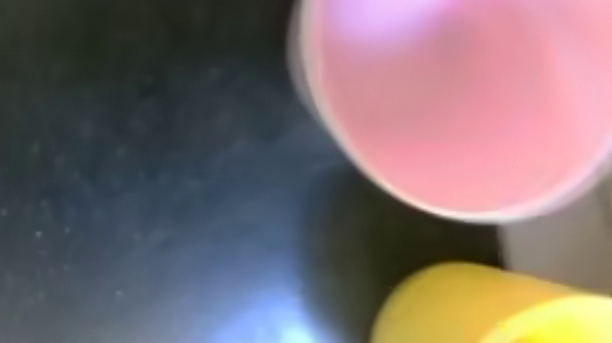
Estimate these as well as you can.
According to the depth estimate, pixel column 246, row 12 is 0.22 m from the camera.
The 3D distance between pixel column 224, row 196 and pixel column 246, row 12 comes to 0.05 m.
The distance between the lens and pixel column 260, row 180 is 0.23 m.
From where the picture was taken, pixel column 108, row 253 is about 0.22 m away.
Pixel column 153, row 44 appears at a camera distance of 0.22 m.
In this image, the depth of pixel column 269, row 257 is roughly 0.23 m.
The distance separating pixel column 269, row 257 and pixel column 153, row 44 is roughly 0.07 m.
